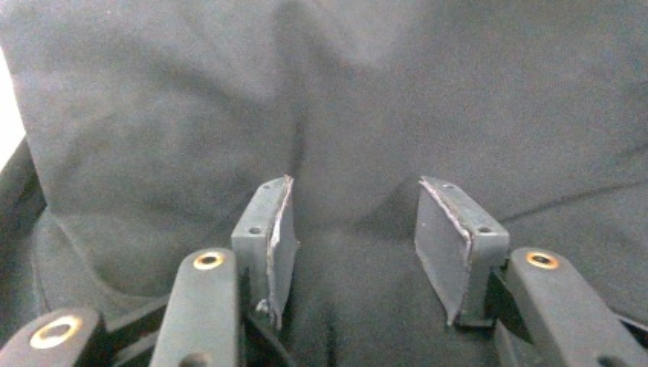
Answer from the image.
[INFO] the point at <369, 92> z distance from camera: 15.4 cm.
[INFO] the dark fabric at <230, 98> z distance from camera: 15.5 cm.
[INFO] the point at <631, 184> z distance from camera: 13.0 cm.
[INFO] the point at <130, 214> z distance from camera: 13.2 cm.
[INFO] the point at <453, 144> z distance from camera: 14.2 cm.
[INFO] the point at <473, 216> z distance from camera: 8.0 cm.
